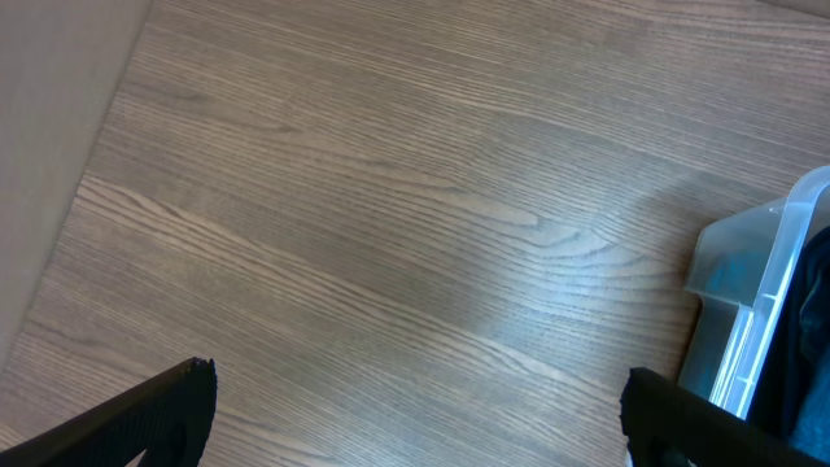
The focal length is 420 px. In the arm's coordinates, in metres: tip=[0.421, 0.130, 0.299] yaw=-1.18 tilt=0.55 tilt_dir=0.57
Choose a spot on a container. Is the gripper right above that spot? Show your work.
Container: pixel (747, 251)
Going straight down, the gripper lands at: (451, 299)
Gap right in the picture ≈ 0.205 m
Gap up in the picture ≈ 0.041 m
Picture right, in the arm's axes = (cos(yaw), sin(yaw)) = (cos(-1.18), sin(-1.18)) = (0.381, -0.925)
Picture up, in the arm's axes = (-sin(yaw), cos(yaw)) = (0.925, 0.381)
Move = gap right * picture right + gap up * picture up = 0.205 * (0.381, -0.925) + 0.041 * (0.925, 0.381) = (0.116, -0.174) m
Goal = tip + move = (0.421, 0.130) + (0.116, -0.174) = (0.537, -0.044) m
Distance to move = sqrt(0.116^2 + (-0.174)^2) = 0.209 m
Lined up (within 0.02 m)? 0.209 >= 0.02, so no
